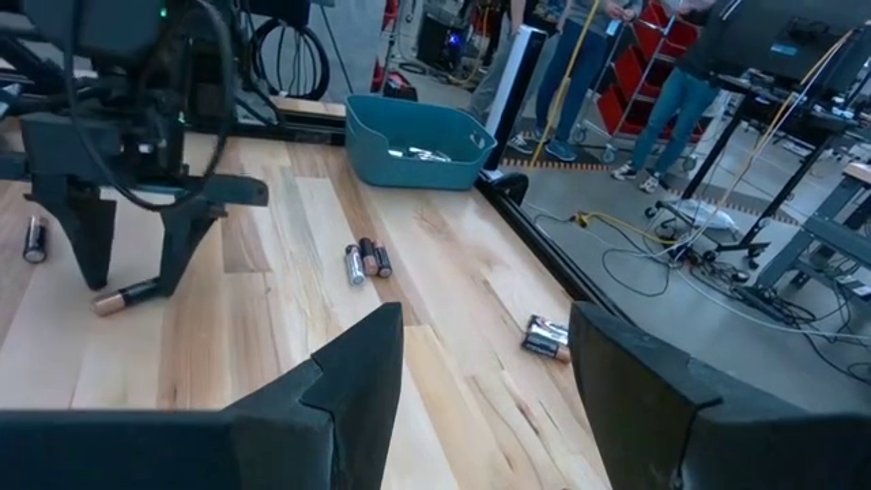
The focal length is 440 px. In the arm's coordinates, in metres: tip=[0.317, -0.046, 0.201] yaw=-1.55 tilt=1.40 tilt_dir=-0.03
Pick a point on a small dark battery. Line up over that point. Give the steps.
Small dark battery: at (34, 253)
Spot straight below the gripper: below the picture
Error right in the picture ≈ -0.291 m
Error up in the picture ≈ 0.203 m
Picture right, in the arm's axes = (cos(yaw), sin(yaw)) = (cos(-1.55), sin(-1.55)) = (0.021, -1.000)
Picture up, in the arm's axes = (-sin(yaw), cos(yaw)) = (1.000, 0.021)
Move = error right · picture right + error up · picture up = -0.291 · (0.021, -1.000) + 0.203 · (1.000, 0.021) = (0.197, 0.295) m
Goal = tip + move = (0.317, -0.046) + (0.197, 0.295) = (0.514, 0.249) m
Length of the move = √(0.197² + 0.295²) = 0.355 m
Already lined up (within 0.02 m)? 0.355 ≥ 0.02, so no
